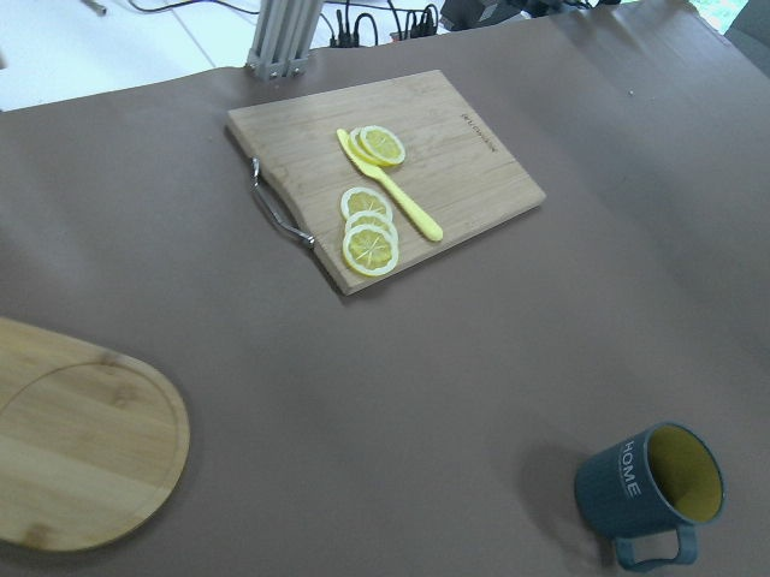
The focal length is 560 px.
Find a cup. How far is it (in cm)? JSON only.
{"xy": [653, 483], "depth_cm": 40.1}
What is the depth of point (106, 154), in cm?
50.6
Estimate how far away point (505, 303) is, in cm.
59.1
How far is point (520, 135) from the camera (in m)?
0.815
